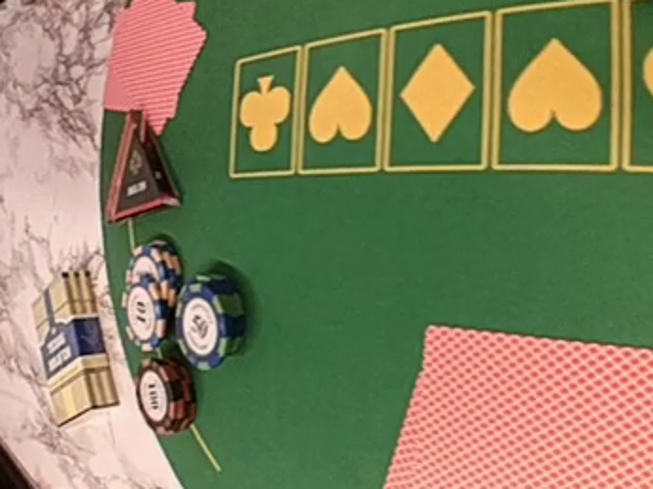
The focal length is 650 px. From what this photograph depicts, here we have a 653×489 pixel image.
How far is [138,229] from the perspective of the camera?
35.9 cm

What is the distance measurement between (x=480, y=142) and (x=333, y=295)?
86 millimetres

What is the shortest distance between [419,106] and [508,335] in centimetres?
8.7

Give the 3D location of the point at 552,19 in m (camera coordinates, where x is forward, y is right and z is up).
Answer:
(0.194, 0.071, 0.074)

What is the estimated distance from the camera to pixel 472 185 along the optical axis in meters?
0.215

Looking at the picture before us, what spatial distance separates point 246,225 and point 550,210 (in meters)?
0.145

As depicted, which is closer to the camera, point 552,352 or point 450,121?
point 552,352

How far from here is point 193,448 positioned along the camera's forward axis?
1.074 feet

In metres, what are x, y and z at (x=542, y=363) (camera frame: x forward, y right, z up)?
(0.196, 0.068, -0.037)

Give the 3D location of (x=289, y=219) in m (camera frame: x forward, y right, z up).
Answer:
(0.275, -0.016, 0.010)

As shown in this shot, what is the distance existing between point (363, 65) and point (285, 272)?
0.302 feet

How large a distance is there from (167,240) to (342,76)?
0.139 meters

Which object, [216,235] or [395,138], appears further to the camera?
[216,235]

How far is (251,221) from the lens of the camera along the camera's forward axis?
0.292m

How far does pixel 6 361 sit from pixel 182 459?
29.3 centimetres

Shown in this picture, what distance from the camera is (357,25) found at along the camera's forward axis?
250 mm

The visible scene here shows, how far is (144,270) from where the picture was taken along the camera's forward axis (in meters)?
0.337

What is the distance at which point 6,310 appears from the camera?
529 millimetres

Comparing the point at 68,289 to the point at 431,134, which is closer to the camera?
the point at 431,134

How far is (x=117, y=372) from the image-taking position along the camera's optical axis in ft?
1.269

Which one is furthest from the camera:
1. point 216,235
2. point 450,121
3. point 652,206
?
point 216,235

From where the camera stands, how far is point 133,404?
14.69 inches

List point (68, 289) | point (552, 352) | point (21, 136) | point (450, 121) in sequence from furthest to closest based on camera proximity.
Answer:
point (21, 136), point (68, 289), point (450, 121), point (552, 352)
